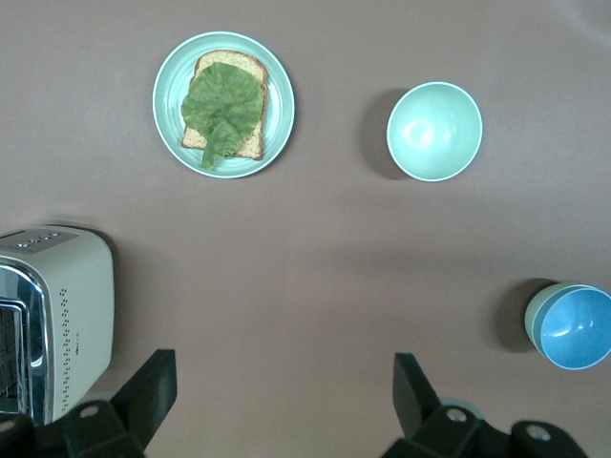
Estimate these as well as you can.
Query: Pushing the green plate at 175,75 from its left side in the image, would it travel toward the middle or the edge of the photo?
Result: The middle.
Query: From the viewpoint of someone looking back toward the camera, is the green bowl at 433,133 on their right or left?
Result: Left.
